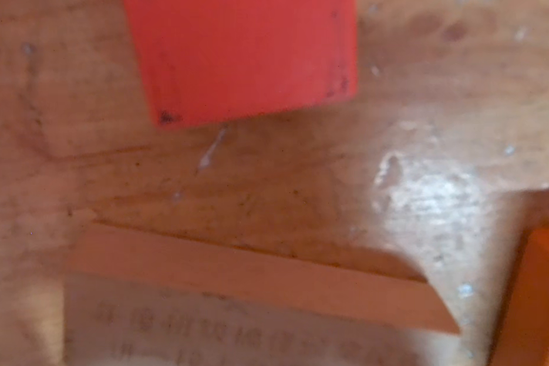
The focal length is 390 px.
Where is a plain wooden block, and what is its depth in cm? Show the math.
Location: (180, 313)
Edges: (65, 293), (451, 357)
Apparent span = sqrt((451 - 65)^2 + (357 - 293)^2) = 391 px
Actual span: about 7.4 cm
Depth = focal length * actual span / apparent span = 390 * 7.4 / 391 = 7.4 cm
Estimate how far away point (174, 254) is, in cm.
7.8
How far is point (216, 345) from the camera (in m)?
0.075
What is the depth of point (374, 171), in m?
0.076
